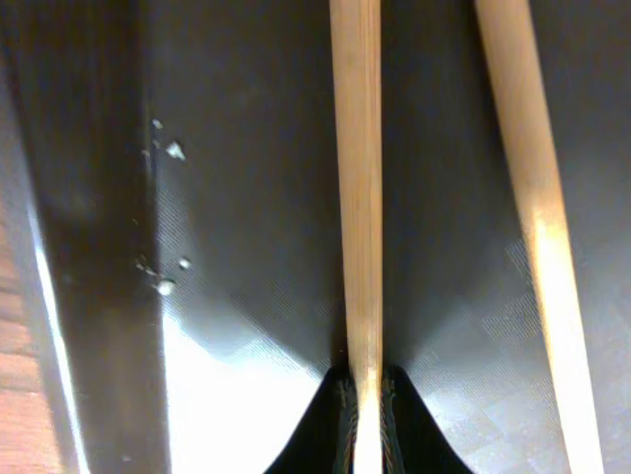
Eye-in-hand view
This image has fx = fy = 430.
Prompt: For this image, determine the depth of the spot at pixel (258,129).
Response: About 0.072 m

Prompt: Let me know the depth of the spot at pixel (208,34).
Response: About 0.066 m

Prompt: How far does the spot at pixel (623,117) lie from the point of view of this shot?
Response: About 0.070 m

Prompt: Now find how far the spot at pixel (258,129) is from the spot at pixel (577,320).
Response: About 0.076 m

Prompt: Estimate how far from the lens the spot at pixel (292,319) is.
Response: About 0.089 m

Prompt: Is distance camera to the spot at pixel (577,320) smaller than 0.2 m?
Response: Yep

